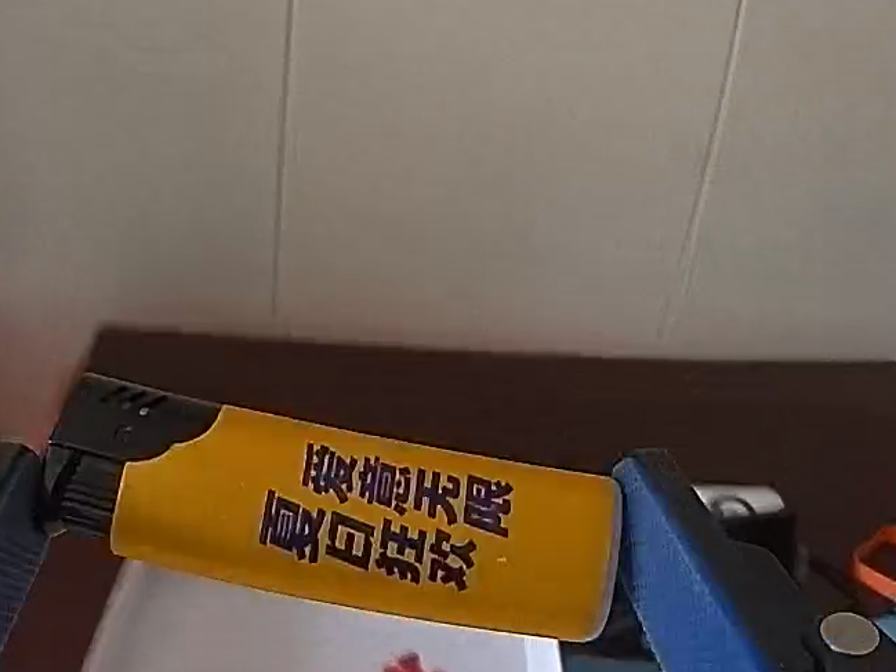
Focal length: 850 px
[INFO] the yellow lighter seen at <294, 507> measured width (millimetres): 22
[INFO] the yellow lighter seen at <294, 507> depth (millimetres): 103
